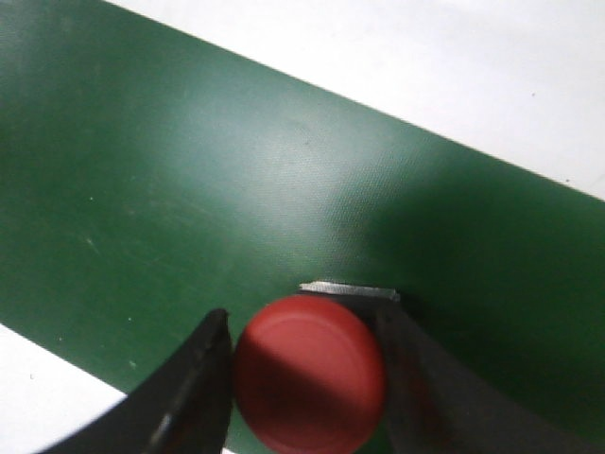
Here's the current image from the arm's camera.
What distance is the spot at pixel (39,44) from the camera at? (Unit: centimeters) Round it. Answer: Around 21cm.
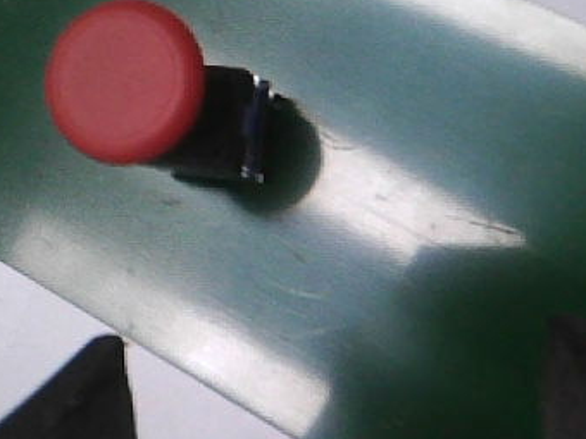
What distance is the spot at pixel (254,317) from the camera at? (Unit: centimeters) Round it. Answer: Around 26cm.
